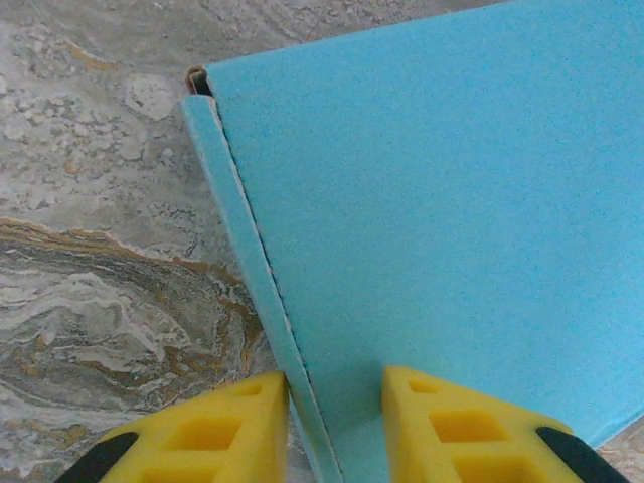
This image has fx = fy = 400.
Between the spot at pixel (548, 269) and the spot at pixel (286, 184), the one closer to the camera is the spot at pixel (286, 184).
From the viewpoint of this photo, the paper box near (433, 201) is 9.5 cm away.
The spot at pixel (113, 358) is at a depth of 9.7 cm.
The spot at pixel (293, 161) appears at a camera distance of 8.1 cm.
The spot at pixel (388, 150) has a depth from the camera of 8.9 cm.
